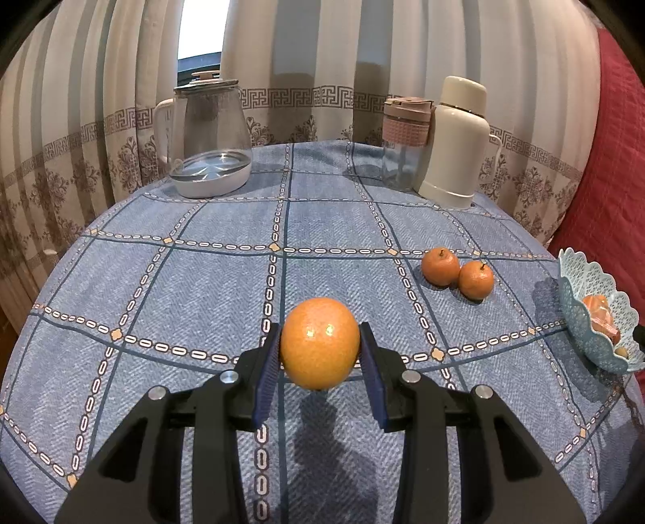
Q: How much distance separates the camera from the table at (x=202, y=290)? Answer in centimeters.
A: 19.9 centimeters.
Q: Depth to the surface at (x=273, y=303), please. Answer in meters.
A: 0.198 meters.
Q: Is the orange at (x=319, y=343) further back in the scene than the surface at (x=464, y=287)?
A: Nope.
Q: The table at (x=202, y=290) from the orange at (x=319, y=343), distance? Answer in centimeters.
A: 14.5 centimeters.
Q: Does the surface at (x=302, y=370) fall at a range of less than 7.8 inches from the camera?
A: Yep.
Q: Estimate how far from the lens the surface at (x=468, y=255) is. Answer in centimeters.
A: 27.0 centimeters.
